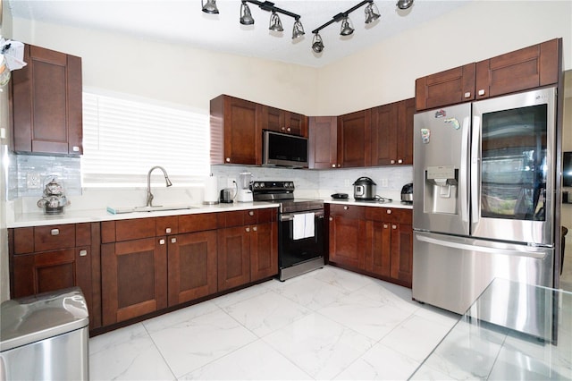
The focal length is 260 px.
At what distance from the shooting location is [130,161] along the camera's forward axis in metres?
2.66

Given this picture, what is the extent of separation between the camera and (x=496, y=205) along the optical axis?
6.77 ft

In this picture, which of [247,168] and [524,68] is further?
[247,168]

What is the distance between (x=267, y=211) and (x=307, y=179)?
147 cm

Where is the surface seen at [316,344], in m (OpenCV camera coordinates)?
(0.23, 1.14, 1.90)

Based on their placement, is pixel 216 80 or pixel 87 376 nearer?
pixel 87 376

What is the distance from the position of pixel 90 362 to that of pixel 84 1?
2798 millimetres

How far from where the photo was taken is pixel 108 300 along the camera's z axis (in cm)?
202

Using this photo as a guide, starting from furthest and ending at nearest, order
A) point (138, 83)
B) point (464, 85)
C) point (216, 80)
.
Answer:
point (216, 80), point (138, 83), point (464, 85)

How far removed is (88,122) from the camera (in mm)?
2453

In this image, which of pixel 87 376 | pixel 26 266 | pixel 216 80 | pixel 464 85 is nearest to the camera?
pixel 87 376

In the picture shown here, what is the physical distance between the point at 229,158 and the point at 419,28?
2862 millimetres

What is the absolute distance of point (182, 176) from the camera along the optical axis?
301 centimetres

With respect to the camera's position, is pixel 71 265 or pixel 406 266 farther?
pixel 406 266

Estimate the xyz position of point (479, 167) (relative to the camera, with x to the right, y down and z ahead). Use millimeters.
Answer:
(1596, -188, 2115)

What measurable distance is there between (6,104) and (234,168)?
2103mm

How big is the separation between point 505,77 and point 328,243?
2.55 metres

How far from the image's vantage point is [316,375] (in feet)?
5.24

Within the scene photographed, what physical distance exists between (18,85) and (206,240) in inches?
71.4

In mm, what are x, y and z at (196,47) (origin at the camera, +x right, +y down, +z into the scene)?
(-1081, -1716, 3088)

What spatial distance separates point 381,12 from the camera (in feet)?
9.31

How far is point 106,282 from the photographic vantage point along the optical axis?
201 cm

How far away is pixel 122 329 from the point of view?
2.10m
